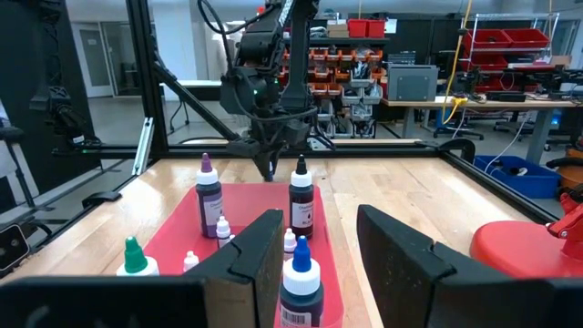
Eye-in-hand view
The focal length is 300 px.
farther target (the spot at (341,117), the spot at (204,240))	The spot at (341,117).
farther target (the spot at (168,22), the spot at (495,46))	The spot at (168,22).
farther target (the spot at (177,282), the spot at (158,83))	The spot at (158,83).
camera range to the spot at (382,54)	1.9 metres.
